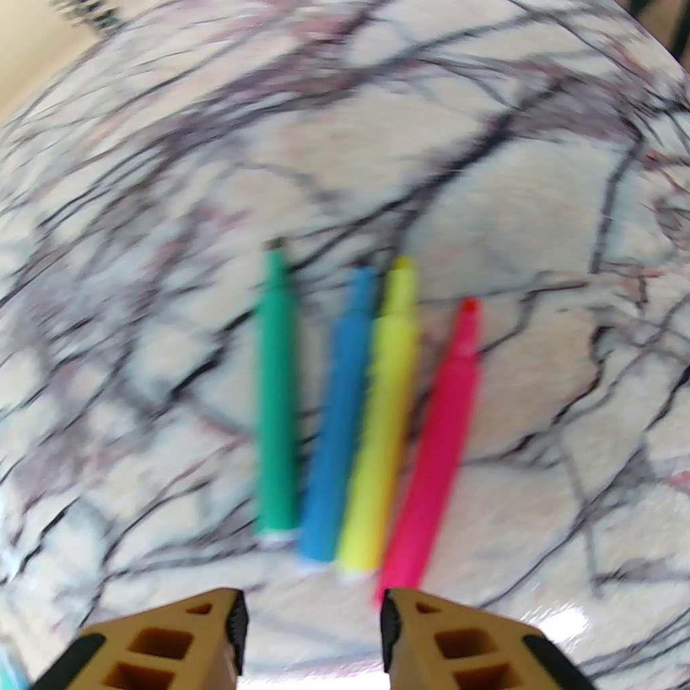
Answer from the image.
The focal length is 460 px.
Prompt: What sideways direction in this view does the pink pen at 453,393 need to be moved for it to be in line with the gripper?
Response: left

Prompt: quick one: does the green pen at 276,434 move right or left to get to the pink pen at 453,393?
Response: right

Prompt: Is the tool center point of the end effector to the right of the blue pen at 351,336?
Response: no

